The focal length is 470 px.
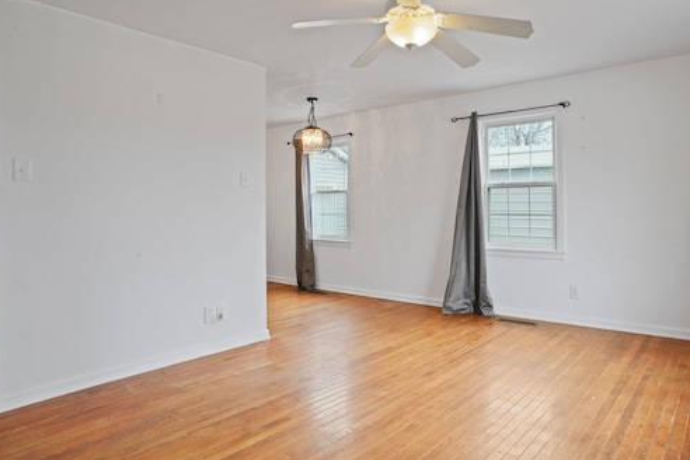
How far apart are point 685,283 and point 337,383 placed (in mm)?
3200

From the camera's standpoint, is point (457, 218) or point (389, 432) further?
point (457, 218)

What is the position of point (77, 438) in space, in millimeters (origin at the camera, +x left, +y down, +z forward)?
(1379, 1079, 2514)

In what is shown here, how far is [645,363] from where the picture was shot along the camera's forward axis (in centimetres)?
343

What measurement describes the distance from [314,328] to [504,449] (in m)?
2.63

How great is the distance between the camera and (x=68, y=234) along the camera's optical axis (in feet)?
10.3

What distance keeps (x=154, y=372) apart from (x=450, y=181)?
3.66 metres

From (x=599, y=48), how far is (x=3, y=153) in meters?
4.33

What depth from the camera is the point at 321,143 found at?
537 centimetres

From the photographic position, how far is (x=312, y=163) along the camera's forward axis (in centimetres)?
699

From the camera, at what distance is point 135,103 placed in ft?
11.3

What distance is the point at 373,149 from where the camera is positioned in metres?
6.20

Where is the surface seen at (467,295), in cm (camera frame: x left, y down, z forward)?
(-138, 73, 522)

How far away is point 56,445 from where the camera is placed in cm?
244

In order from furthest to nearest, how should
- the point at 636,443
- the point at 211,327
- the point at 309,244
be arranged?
the point at 309,244 > the point at 211,327 > the point at 636,443

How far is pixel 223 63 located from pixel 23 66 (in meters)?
1.45

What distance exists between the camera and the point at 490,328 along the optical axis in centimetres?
454

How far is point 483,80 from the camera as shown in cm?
476

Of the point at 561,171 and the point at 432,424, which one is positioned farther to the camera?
the point at 561,171

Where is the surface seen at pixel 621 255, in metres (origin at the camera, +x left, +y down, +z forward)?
(-2.62, 0.24, 4.32)

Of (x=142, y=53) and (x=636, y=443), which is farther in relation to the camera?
(x=142, y=53)

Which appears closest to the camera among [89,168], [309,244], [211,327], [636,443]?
[636,443]

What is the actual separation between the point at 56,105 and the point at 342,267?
4224mm
